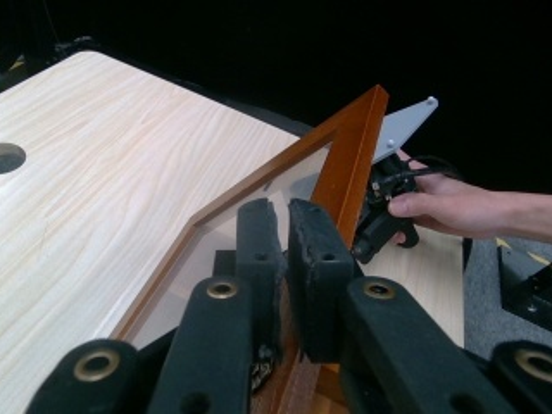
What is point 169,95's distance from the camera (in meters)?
0.530

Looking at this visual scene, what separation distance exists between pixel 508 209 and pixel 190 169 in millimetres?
336

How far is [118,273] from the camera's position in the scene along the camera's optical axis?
0.331 metres

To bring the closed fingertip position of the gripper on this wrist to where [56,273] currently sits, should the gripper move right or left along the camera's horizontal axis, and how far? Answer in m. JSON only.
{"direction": "left", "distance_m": 0.194}

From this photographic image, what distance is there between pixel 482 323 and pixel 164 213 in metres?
1.324

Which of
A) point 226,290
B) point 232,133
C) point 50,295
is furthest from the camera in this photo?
point 232,133

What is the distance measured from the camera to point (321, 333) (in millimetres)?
82

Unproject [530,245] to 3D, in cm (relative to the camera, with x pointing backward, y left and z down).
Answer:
(-168.1, -107.7, 16.5)

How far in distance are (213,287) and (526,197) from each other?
407mm

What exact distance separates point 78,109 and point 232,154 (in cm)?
20.5

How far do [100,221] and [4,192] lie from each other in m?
0.101

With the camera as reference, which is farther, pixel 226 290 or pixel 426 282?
pixel 426 282

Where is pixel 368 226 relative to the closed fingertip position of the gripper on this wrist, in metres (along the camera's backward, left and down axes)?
(-0.249, -0.087, 0.011)

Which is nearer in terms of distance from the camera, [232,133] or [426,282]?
[426,282]

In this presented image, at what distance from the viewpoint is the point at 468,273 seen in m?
1.495

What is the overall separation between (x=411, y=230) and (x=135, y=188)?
1.008 feet

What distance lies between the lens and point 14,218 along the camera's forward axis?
335mm

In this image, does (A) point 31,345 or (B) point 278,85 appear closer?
(A) point 31,345

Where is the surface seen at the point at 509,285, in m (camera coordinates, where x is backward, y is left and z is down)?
(-1.484, -0.877, 0.296)

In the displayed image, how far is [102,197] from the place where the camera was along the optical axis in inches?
14.98

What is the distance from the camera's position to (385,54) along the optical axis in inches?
32.52

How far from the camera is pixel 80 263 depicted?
327mm

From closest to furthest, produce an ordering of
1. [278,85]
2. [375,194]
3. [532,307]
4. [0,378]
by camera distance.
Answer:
[0,378] < [375,194] < [278,85] < [532,307]

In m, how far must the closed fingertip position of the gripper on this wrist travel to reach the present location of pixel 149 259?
0.269

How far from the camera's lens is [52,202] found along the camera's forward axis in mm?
358

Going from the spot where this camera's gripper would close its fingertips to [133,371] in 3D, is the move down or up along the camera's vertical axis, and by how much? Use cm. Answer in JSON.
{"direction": "down", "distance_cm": 1.8}

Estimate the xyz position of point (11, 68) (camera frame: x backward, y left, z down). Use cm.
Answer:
(-133.7, 101.0, -53.1)
